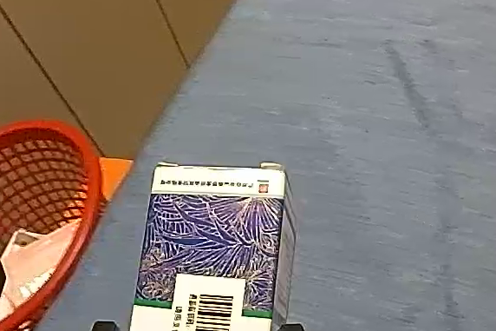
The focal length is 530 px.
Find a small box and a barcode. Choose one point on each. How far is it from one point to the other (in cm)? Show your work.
Small box: pixel (219, 228), depth ≈ 12.3 cm
Barcode: pixel (214, 307), depth ≈ 11.9 cm
Difference across the image ≈ 1.8 cm
Depth difference = 12.3 − 11.9 = 0.4 cm
Total distance = √(difference across the image² + depth difference²) = √(1.8² + 0.4²) = 1.8 cm
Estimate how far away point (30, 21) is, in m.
0.982
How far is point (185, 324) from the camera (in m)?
0.119
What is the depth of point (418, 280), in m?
0.261
